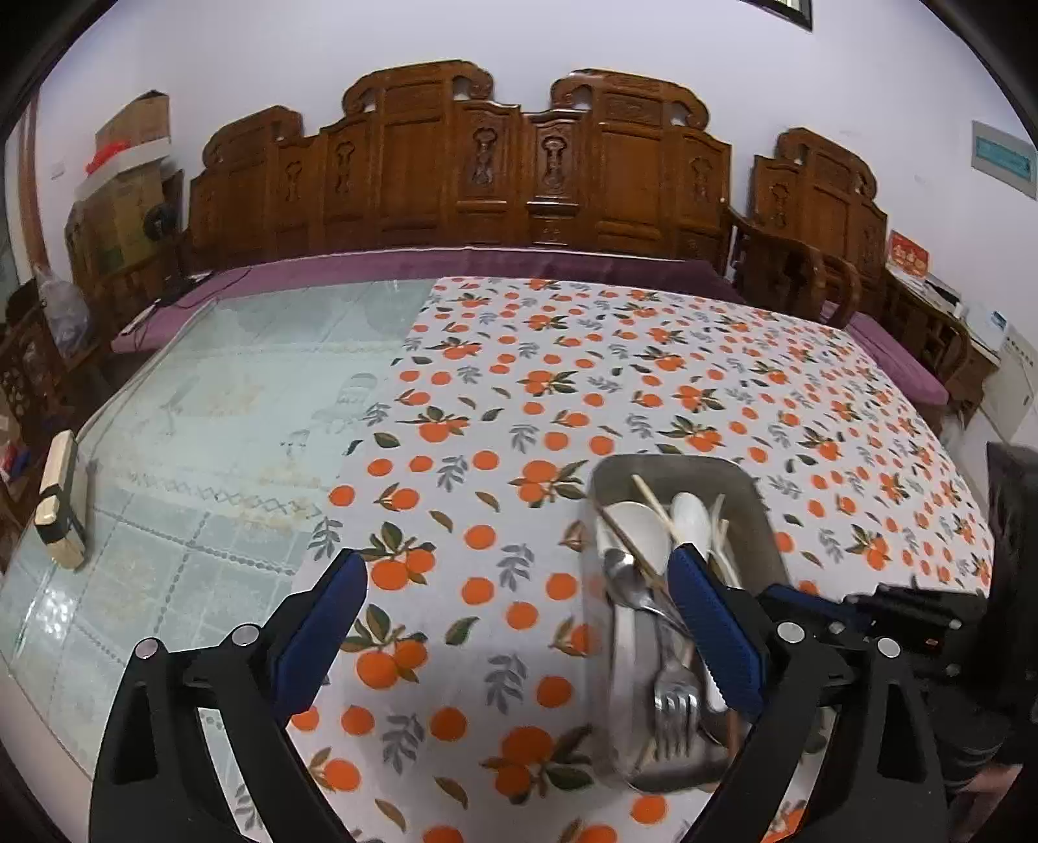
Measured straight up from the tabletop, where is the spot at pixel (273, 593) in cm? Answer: 0.0 cm.
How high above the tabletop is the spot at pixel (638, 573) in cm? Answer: 3.0 cm.
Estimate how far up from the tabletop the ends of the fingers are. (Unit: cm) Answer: 12.7 cm.
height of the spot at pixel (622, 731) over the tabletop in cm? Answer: 2.2 cm.
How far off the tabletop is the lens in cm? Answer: 24.2 cm.
